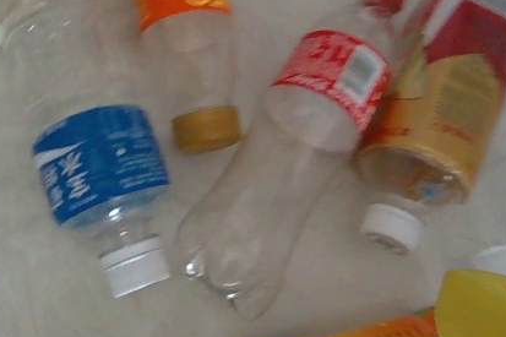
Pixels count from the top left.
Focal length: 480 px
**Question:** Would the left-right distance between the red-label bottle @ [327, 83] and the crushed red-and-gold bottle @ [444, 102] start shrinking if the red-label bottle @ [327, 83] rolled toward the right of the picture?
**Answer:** yes

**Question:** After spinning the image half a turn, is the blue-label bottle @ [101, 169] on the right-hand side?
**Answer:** yes

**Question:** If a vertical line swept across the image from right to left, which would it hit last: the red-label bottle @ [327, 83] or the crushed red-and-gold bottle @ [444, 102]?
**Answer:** the red-label bottle

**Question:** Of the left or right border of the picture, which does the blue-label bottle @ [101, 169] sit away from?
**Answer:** right

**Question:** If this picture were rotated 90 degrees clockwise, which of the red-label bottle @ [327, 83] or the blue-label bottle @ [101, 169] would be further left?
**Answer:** the blue-label bottle

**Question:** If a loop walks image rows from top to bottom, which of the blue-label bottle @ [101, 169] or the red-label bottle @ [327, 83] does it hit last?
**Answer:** the blue-label bottle

